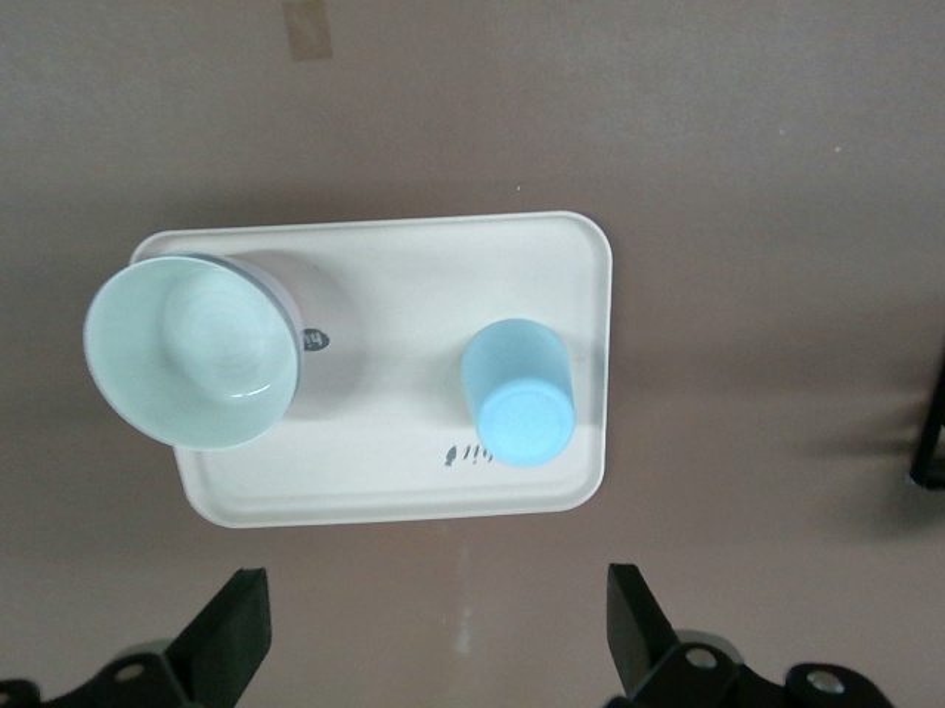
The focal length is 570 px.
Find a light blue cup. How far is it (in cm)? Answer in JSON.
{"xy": [513, 369], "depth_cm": 32.7}
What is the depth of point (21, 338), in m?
0.379
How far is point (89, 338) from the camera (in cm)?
31.9
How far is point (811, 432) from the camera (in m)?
0.425
